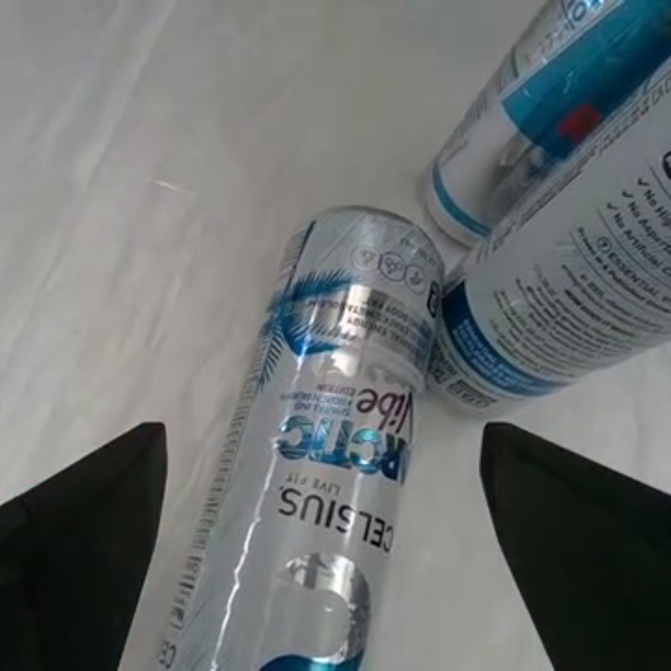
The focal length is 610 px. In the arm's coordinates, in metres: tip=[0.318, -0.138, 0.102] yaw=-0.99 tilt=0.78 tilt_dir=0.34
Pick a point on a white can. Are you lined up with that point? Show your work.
White can: at (591, 47)
Going straight down, the gripper lands at: (256, 492)
Error right in the image ≈ 0.095 m
Error up in the image ≈ 0.132 m
Image right, in the arm's axes = (cos(yaw), sin(yaw)) = (cos(-0.99), sin(-0.99)) = (0.549, -0.836)
Image up, in the arm's axes = (-sin(yaw), cos(yaw)) = (0.836, 0.549)
Move = error right × image right + error up × image up = 0.095 × (0.549, -0.836) + 0.132 × (0.836, 0.549) = (0.163, -0.007) m
Target = tip + move = (0.318, -0.138) + (0.163, -0.007) = (0.481, -0.145) m
Length of the move = √(0.163² + (-0.007)²) = 0.163 m
Lined up (within 0.02 m)? 0.163 ≥ 0.02, so no
